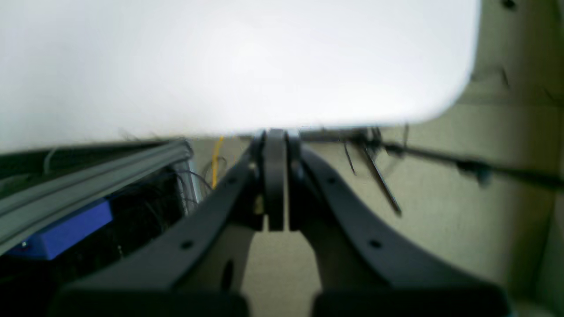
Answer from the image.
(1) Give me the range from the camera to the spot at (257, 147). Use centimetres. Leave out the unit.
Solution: 10.1
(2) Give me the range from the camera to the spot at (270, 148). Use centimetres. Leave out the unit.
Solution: 9.6
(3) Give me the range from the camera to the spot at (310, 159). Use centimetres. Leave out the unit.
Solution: 9.5
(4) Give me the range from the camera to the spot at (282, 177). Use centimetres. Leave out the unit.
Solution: 9.2
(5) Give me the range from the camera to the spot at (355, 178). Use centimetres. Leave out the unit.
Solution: 124.4
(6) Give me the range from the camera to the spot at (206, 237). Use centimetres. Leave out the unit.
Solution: 6.1
